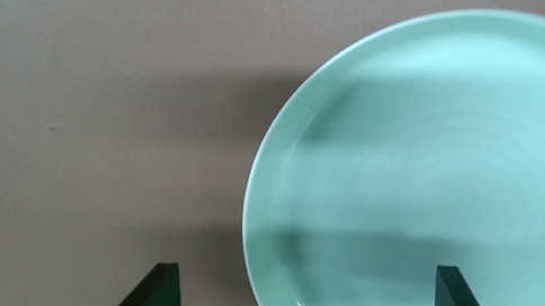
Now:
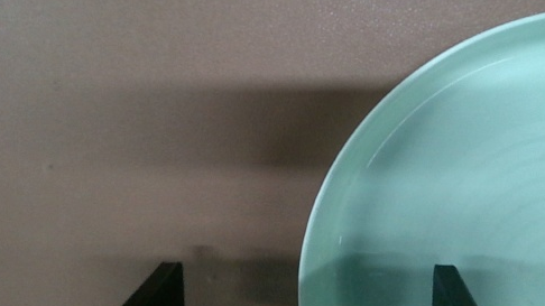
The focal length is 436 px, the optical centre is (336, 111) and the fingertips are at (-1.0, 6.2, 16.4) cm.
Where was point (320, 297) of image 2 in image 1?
[262, 251]
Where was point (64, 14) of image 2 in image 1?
[61, 5]
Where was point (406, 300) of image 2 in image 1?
[335, 256]
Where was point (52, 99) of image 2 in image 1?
[52, 74]
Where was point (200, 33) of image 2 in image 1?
[170, 23]
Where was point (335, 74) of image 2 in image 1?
[277, 60]
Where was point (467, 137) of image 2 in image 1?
[377, 114]
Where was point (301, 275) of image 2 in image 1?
[244, 232]
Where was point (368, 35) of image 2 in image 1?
[304, 28]
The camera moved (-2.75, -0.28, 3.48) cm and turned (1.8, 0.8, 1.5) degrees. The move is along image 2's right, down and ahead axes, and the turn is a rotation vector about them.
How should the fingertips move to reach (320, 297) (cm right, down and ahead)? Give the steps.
In image 1: (262, 251)
Lens distortion: small
With the camera's turn undone = (262, 251) rotated by (-1.8, -0.8, -1.5) degrees = (259, 269)
Shift in x = 259 − 320 = -61 px
Pixels from centre = 259 − 336 = -77 px
Depth = (focal length × move right − pixels from centre × move ahead) ÷ shift = (436 × (-2.75) − (-77) × 3.48) ÷ (-61) = (-1199 − (-267.96)) ÷ (-61) = -931.04 ÷ (-61) = 15.3 cm
Right of the camera = (x − centre x) × depth ÷ focal length = (320 − 336) × 15.3 ÷ 436 = -0.6 cm
Down from the camera = (y − centre y) × depth ÷ focal length = (297 − 111) × 15.3 ÷ 436 = 6.5 cm
Offset = (right, down, depth) − fingertips = (-0.6, 6.5, 15.3) − (-1.0, 6.2, 16.4) = (0.4, 0.3, -1.1) cm
Is that point where the fingertips would close? yes
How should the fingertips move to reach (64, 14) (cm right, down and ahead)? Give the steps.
In image 1: (61, 5)
Lens distortion: small, but there's too little parallax to triangulate reliably
Depth ≈ 15.2 cm
Right of the camera = (x − centre x) × depth ÷ focal length = (64 − 336) × 15.2 ÷ 436 = -9.5 cm
Down from the camera = (y − centre y) × depth ÷ focal length = (14 − 111) × 15.2 ÷ 436 = -3.4 cm
Offset = (right, down, depth) − fingertips = (-9.5, -3.4, 15.2) − (-1.0, 6.2, 16.4) = (-8.5, -9.6, -1.2) cm
Is that point where the fingertips would close? no
